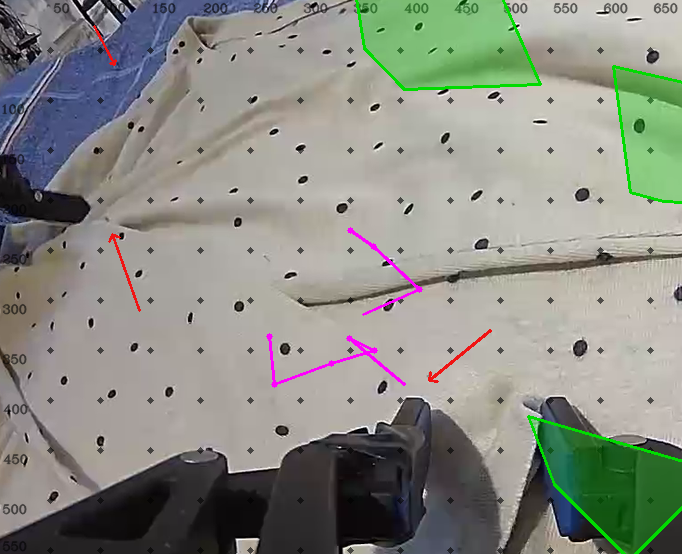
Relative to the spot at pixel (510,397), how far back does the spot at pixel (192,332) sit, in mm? roughly 97 millimetres
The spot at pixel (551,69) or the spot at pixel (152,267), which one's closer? the spot at pixel (551,69)
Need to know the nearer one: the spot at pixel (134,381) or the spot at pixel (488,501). the spot at pixel (488,501)
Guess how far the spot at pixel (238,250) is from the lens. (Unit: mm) roughly 267 millimetres
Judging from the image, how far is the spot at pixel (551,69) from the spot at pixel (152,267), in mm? roughly 187 millimetres
